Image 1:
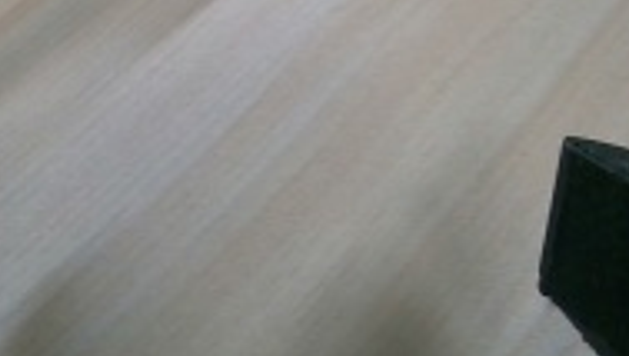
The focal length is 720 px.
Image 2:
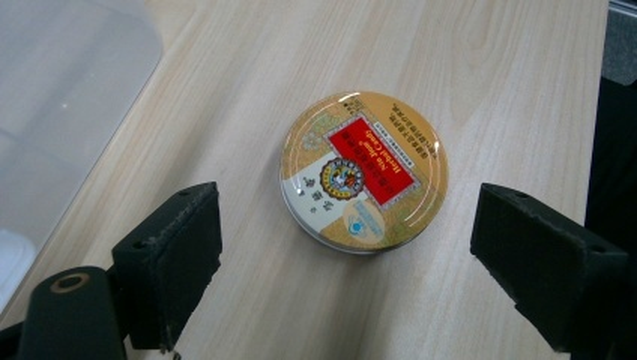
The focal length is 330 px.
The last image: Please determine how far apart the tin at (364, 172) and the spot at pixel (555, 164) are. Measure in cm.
10.7 centimeters
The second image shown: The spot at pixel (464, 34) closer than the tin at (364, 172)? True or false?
false
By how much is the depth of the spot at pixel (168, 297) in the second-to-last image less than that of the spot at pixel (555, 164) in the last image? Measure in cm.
4.5 centimeters
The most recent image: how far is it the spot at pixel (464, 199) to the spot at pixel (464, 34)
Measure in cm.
10.0 centimeters
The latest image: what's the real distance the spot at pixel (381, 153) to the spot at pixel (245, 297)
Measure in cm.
8.6 centimeters
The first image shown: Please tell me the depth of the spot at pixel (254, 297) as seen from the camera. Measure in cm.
12.3 centimeters
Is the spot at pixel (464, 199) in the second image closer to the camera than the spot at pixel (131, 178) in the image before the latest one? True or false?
false
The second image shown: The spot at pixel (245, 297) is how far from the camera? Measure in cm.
14.1 centimeters
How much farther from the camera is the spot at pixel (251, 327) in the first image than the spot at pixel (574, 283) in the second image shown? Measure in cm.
5.7 centimeters
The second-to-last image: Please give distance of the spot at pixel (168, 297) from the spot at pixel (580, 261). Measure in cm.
6.3 centimeters
